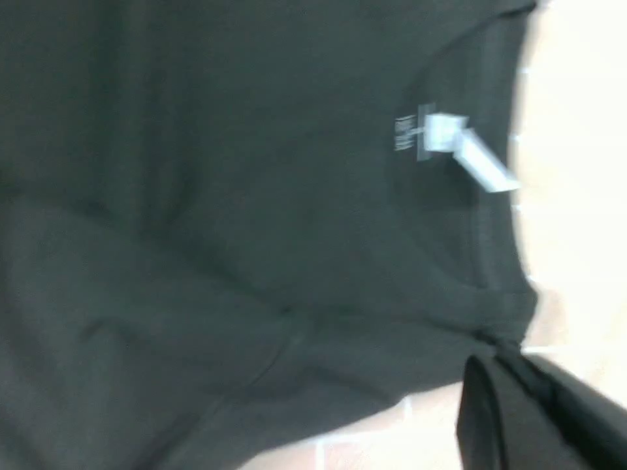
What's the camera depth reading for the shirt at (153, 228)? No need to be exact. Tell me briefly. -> About 290 mm.
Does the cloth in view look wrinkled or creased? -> Yes, the cloth has visible folds and creases.
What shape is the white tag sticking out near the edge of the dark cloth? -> A narrow rectangular strip
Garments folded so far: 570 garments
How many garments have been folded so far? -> So far, 570 garments have been folded.
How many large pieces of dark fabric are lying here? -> Just one
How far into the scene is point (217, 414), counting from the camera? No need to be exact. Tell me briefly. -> Roughly 279 mm.
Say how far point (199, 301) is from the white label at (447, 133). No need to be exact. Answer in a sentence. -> The distance is about 161 mm.
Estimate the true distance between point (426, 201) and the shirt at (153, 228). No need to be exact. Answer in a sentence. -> They're about 145 mm apart.
